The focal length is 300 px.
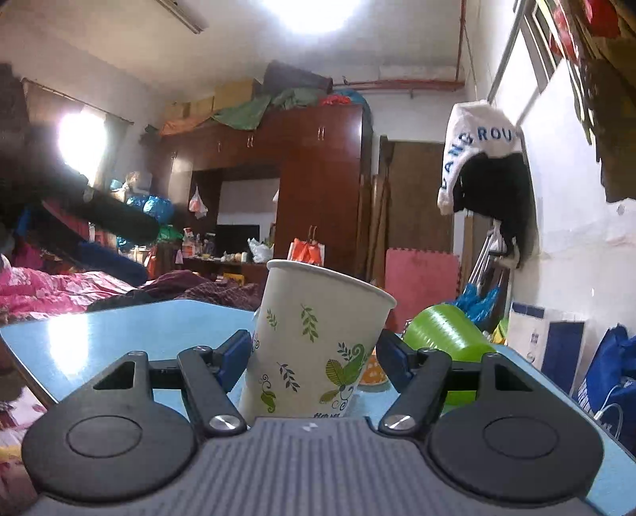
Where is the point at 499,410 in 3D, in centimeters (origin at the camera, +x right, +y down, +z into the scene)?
(4.2, 3.5, 5.2)

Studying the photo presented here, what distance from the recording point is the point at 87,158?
109.85 inches

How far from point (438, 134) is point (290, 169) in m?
1.665

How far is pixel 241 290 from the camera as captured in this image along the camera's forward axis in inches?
58.36

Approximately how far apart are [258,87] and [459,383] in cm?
367.9

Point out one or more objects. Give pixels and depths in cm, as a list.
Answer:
- blue table (99,338): 25.0 cm

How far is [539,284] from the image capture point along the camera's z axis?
3.327ft

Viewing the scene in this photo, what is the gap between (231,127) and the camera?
3.027m

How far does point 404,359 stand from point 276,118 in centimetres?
315.3

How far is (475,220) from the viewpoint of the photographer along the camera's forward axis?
103.97 inches

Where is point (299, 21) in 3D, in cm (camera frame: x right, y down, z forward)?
(-17.9, -241.2, 229.7)

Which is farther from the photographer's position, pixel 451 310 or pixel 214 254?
pixel 214 254

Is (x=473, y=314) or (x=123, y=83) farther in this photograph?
(x=123, y=83)

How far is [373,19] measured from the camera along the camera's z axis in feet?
7.085

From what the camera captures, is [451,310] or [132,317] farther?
[132,317]

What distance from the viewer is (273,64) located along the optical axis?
9.331 ft

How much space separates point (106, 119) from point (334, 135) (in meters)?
3.132

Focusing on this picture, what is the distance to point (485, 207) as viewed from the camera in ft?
3.874
